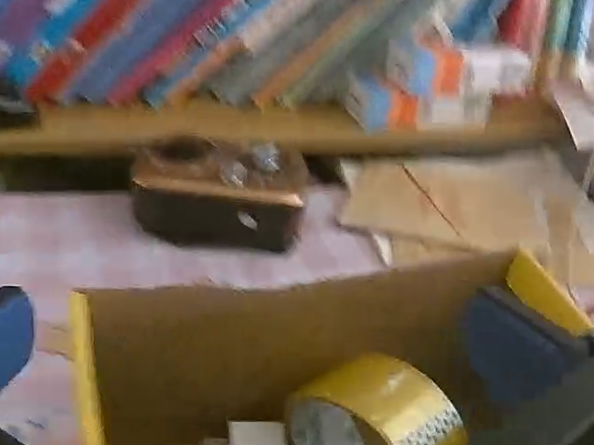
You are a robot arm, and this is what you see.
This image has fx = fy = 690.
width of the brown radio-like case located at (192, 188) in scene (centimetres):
8.1
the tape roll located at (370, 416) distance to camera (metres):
0.282
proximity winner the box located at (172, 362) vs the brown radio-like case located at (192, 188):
box
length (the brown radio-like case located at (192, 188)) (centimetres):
13.1
